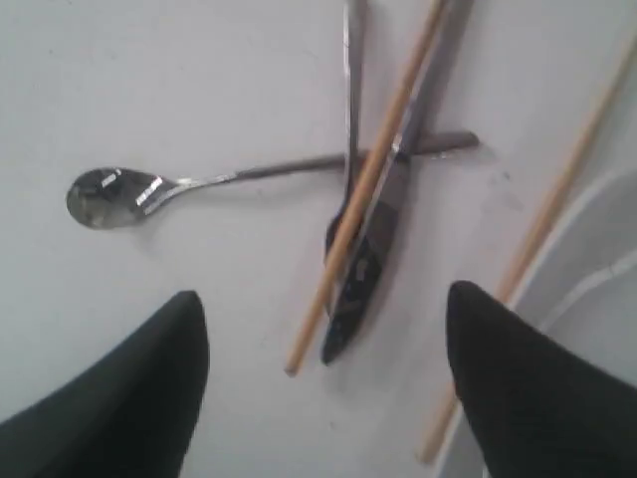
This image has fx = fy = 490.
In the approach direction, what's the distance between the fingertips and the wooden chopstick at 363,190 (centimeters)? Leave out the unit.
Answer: 13.8
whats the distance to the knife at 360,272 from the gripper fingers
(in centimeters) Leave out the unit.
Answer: 13.5
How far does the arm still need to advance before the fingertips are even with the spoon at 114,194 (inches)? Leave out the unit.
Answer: 5.9
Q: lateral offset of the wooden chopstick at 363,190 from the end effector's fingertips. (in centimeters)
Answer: 2.6 right
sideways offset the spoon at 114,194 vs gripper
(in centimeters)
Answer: 10.6 left
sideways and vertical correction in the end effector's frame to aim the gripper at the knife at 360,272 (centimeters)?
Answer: 2.4 right, then 4.2 down
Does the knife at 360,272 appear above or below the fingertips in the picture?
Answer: above
